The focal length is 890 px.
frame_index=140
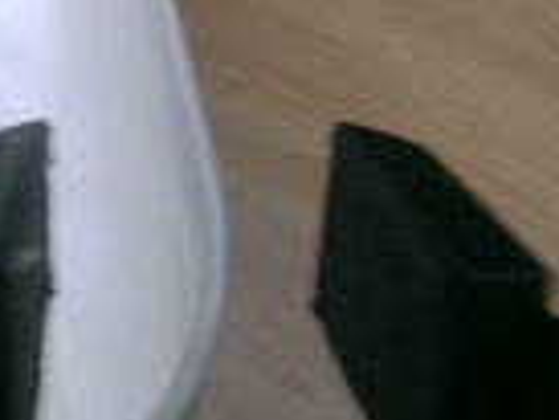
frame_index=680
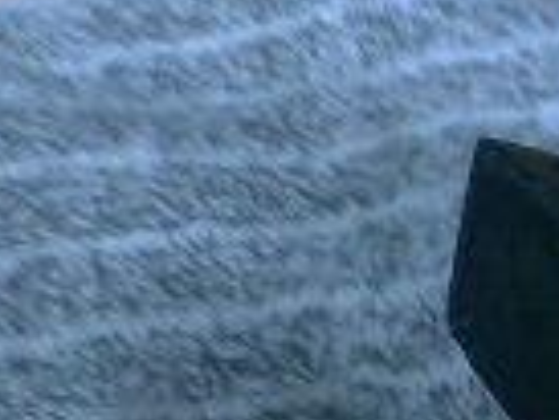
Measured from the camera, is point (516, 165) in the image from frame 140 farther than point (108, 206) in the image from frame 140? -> Yes
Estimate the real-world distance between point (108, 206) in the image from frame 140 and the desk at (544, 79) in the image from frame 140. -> 150 millimetres or so.
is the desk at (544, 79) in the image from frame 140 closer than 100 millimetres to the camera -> No
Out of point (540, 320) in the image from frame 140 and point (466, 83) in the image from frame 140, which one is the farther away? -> I'd go with point (466, 83) in the image from frame 140.
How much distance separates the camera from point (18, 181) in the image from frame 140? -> 86 millimetres from the camera.
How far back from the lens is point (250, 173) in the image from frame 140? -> It's 273 millimetres away.
